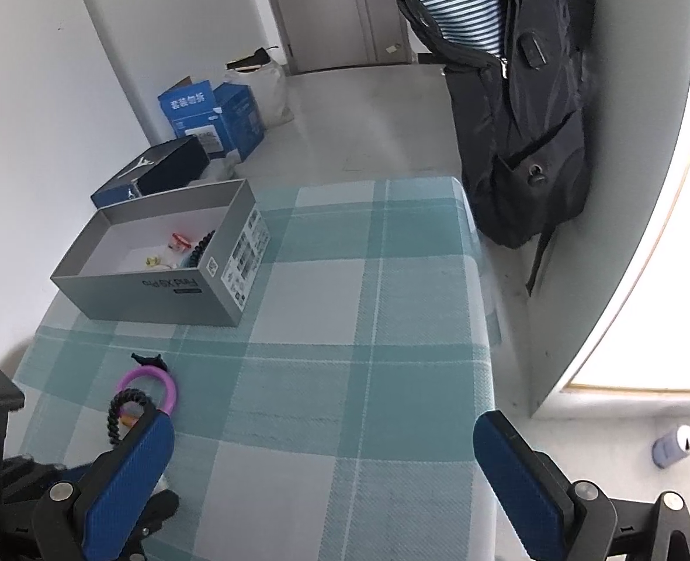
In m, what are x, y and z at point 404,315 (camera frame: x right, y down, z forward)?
(0.039, 0.022, 0.233)

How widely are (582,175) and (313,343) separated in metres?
0.366

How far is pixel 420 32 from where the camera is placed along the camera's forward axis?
301 mm

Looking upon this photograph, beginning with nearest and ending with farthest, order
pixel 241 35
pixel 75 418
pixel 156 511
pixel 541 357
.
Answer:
1. pixel 156 511
2. pixel 75 418
3. pixel 541 357
4. pixel 241 35

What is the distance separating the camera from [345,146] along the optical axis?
1312mm

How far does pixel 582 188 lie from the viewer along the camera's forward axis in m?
0.363

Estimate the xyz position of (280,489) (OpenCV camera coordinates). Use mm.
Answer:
(-34, 114, 171)

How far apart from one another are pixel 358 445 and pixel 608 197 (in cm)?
35.8

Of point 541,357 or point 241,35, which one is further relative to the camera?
point 241,35

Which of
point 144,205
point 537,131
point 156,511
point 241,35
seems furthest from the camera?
point 241,35

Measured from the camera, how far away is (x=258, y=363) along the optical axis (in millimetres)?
229

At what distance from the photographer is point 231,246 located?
0.245 meters

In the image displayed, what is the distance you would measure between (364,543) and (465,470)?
0.209 feet

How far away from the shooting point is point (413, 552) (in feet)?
0.447

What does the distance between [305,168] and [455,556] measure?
4.105 feet

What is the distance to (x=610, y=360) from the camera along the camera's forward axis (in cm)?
38.0

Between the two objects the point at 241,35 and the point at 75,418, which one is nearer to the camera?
the point at 75,418

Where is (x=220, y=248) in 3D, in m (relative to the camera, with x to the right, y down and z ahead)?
(-0.083, -0.022, 0.231)

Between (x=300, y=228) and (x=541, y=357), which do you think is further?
(x=541, y=357)

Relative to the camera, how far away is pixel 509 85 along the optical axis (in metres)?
0.318

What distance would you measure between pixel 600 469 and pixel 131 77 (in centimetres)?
180.2

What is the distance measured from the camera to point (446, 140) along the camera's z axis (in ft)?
4.080

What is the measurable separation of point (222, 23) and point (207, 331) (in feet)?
6.613
